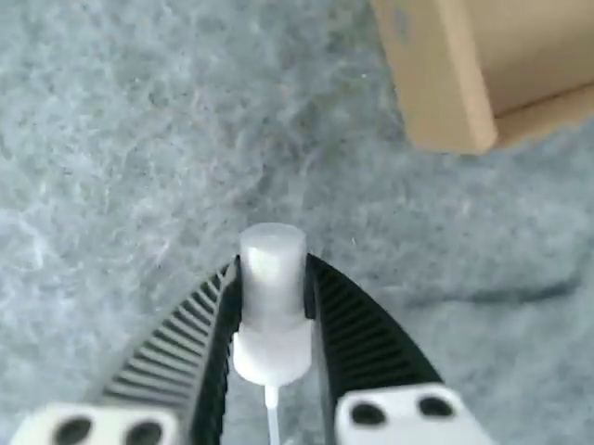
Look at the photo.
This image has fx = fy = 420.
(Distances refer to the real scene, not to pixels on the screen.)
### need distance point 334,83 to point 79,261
Approx. 11.4 centimeters.

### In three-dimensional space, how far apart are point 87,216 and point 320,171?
Approx. 8.7 centimeters.

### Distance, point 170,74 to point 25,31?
Approx. 5.2 centimeters.

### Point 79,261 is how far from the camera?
Approx. 15.6 centimeters.

